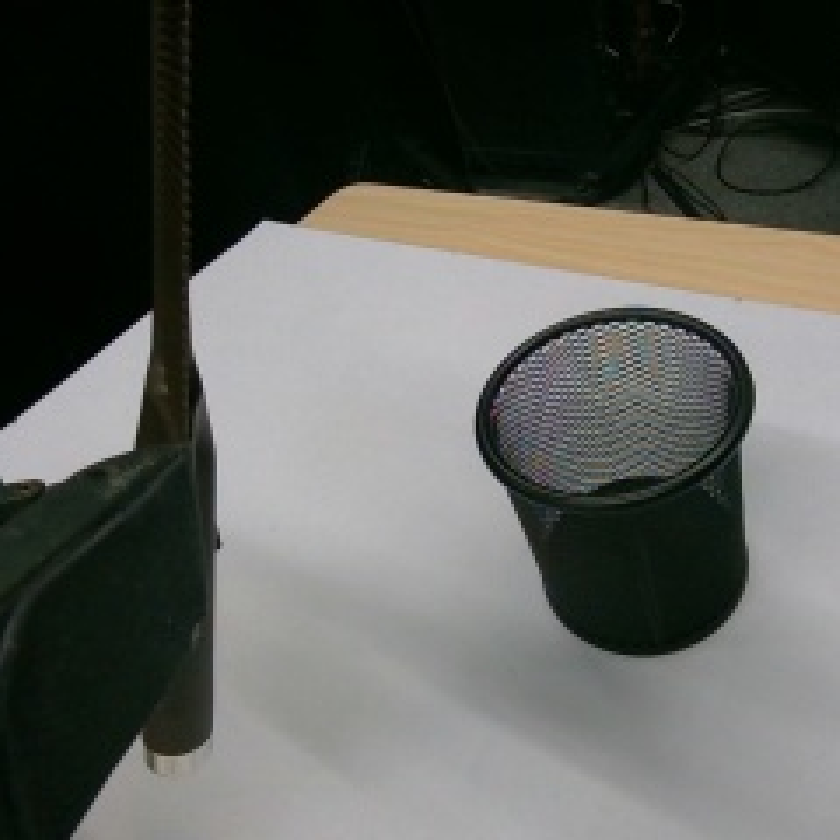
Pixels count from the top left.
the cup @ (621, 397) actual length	5.0 inches
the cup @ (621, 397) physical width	3.0 inches
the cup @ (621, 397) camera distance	11.4 inches
